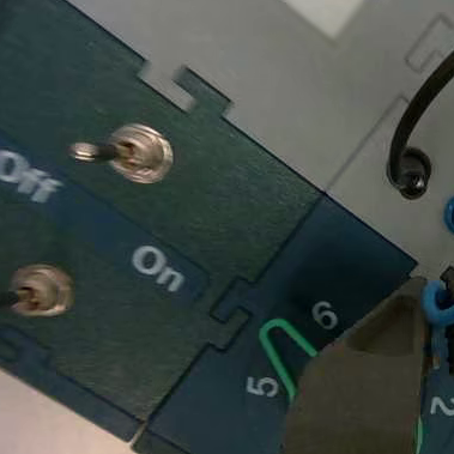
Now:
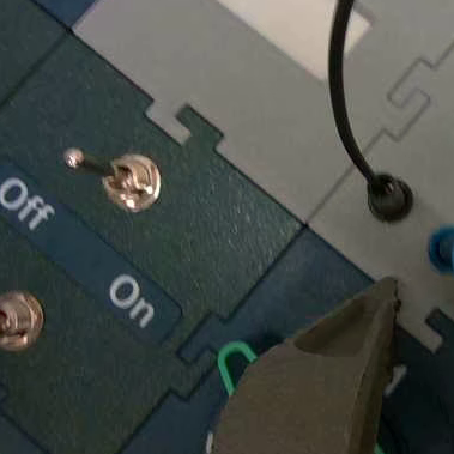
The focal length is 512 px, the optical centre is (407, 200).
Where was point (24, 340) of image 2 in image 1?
[56, 308]
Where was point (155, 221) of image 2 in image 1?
[167, 191]
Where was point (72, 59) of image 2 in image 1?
[37, 8]
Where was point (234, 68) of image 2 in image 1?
[233, 24]
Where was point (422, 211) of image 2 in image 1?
[439, 180]
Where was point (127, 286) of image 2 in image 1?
[151, 256]
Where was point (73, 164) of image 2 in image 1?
[86, 158]
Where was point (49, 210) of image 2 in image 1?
[52, 182]
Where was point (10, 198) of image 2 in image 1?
[3, 170]
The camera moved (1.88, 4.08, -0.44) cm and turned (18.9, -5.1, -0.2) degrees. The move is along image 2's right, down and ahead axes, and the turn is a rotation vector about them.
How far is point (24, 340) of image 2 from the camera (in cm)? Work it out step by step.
Same point in image 1: (56, 308)
Lens distortion: too large to triangulate
Depth ≈ 14.9 cm
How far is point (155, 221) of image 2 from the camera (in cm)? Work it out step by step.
Same point in image 1: (167, 191)
Lens distortion: small
With the camera's turn undone = (167, 191) rotated by (-18.9, 5.1, 0.2) degrees = (210, 362)
Shift in y = 362 - 221 = 141 px
Pixels from centre = 362 - 200 = 162 px
Depth = (focal length * move down - pixels from centre * move ahead) / shift = (512 * 4.08 - 162 * (-0.44)) / 141 = (2088.96 - (-71.28)) / 141 = 2160.24 / 141 = 15.3 cm
